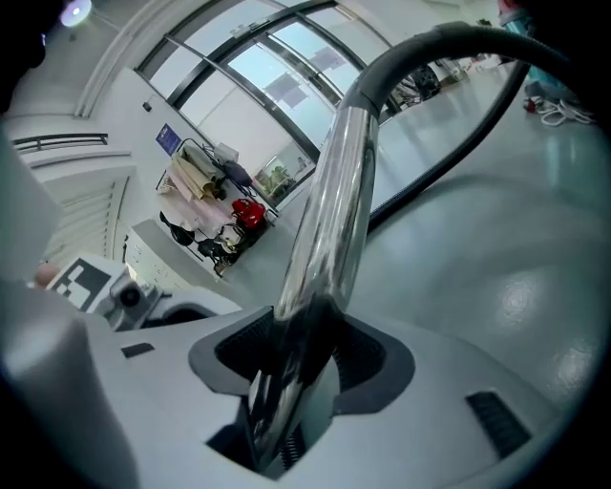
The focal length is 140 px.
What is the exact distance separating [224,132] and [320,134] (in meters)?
1.41

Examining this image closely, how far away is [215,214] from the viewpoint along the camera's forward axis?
1509 millimetres

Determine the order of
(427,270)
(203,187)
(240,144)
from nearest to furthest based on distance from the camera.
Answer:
(427,270) < (203,187) < (240,144)

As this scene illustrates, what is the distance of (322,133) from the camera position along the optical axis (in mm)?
1825

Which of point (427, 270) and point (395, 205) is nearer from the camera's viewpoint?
point (427, 270)

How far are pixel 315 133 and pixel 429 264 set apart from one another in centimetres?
226.3

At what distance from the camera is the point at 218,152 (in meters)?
1.33

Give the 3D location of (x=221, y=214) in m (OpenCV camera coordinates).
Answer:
(-0.941, -0.289, 1.579)

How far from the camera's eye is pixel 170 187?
4.658ft

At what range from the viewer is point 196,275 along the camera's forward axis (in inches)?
75.74

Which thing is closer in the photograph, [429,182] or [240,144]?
[429,182]

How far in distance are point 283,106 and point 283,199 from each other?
4.560ft

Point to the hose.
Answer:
(458,37)

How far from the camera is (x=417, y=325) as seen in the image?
0.515 feet

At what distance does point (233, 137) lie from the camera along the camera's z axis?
1.74 m

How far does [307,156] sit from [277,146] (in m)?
0.47

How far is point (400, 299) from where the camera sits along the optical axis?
0.20m

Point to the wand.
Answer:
(333, 201)

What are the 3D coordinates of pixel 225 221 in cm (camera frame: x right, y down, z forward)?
(-89.2, -20.9, 158.9)
